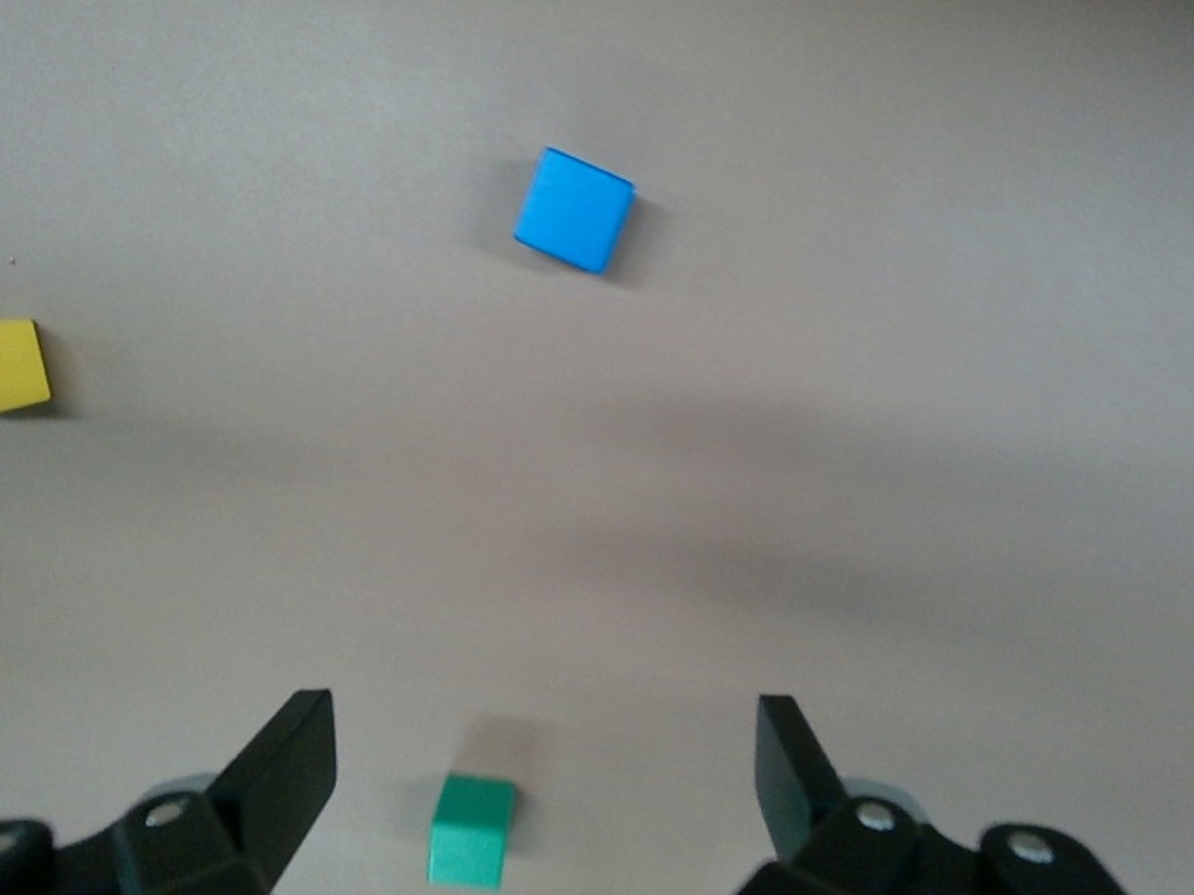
Question: Set the gripper width for the blue cube seen at (577, 207): how wide is it?
Answer: about 0.05 m

Question: Could you estimate how far the green cube seen at (474, 828) is from the camera?
Answer: about 0.47 m

Question: Seen from the camera, which is farther off, the blue cube seen at (577, 207) or the yellow cube seen at (17, 366)?
Answer: the yellow cube

